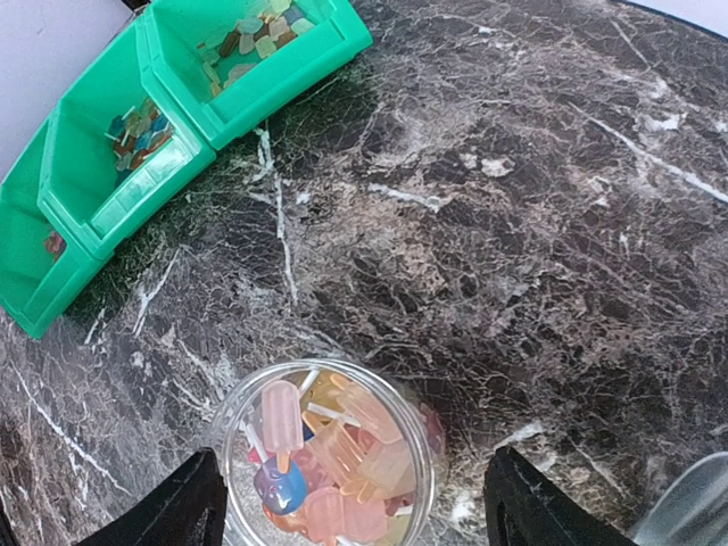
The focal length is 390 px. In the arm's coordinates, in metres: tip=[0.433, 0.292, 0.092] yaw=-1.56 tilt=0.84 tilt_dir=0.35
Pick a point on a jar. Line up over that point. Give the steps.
Jar: at (425, 460)
Spot straight below the gripper: (387, 456)
Offset right in the picture ≈ 0.013 m
Offset up in the picture ≈ -0.001 m
Picture right, in the arm's axes = (cos(yaw), sin(yaw)) = (cos(-1.56), sin(-1.56)) = (0.011, -1.000)
Picture up, in the arm's axes = (-sin(yaw), cos(yaw)) = (1.000, 0.011)
Move = offset right × picture right + offset up × picture up = 0.013 × (0.011, -1.000) + (-0.001) × (1.000, 0.011) = (-0.001, -0.013) m
Goal = tip + move = (0.433, 0.292) + (-0.001, -0.013) = (0.432, 0.279) m
Distance to move = √((-0.001)² + (-0.013)²) = 0.013 m
Already lined up (within 0.02 m)? 0.013 < 0.02, so yes
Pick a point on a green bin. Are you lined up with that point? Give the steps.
Green bin: at (178, 25)
Spot straight below the gripper: (387, 456)
Offset right in the picture ≈ -0.175 m
Offset up in the picture ≈ 0.317 m
Picture right, in the arm's axes = (cos(yaw), sin(yaw)) = (cos(-1.56), sin(-1.56)) = (0.011, -1.000)
Picture up, in the arm's axes = (-sin(yaw), cos(yaw)) = (1.000, 0.011)
Move = offset right × picture right + offset up × picture up = -0.175 × (0.011, -1.000) + 0.317 × (1.000, 0.011) = (0.315, 0.178) m
Goal = tip + move = (0.433, 0.292) + (0.315, 0.178) = (0.748, 0.470) m
Distance to move = √(0.315² + 0.178²) = 0.362 m
Lined up (within 0.02 m)? 0.362 ≥ 0.02, so no
